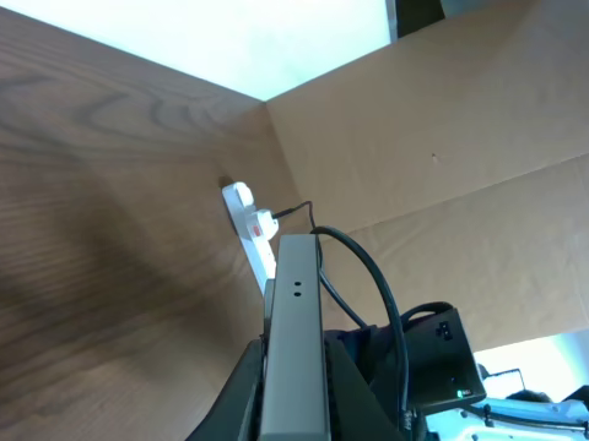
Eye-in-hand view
(1) Okay, the spot at 529,305 versus the spot at 127,263: which one's closer to the camera? Answer in a sentence.
Solution: The spot at 127,263 is nearer.
(2) how far past the spot at 128,284 is the spot at 416,118, depth-wise
Answer in centimetres. Answer in a sentence.
Solution: It's 56.3 centimeters deeper.
(3) For this photo, is the spot at 169,288 or the spot at 572,349 closer to the camera? Tell me briefly.
Solution: The spot at 169,288, I think.
